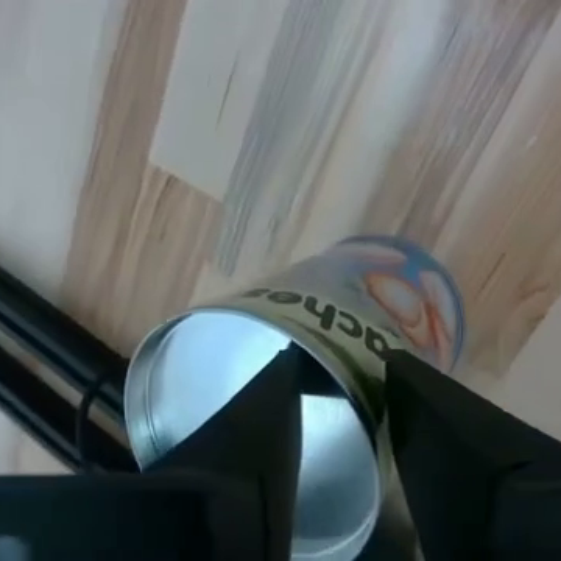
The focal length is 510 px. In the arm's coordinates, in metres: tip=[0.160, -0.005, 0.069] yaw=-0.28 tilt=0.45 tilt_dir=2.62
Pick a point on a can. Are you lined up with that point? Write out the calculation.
Can: pixel (365, 301)
Spot straight below the gripper: (342, 373)
Offset right in the image ≈ -0.003 m
Offset up in the image ≈ 0.008 m
Image right, in the arm's axes = (cos(yaw), sin(yaw)) = (cos(-0.28), sin(-0.28)) = (0.961, -0.276)
Image up, in the arm's axes = (-sin(yaw), cos(yaw)) = (0.276, 0.961)
Move = offset right × image right + offset up × image up = -0.003 × (0.961, -0.276) + 0.008 × (0.276, 0.961) = (-0.001, 0.009) m
Target = tip + move = (0.160, -0.005) + (-0.001, 0.009) = (0.159, 0.004) m
Length of the move = √((-0.001)² + 0.009²) = 0.009 m
Lined up (within 0.02 m)? 0.009 < 0.02, so yes
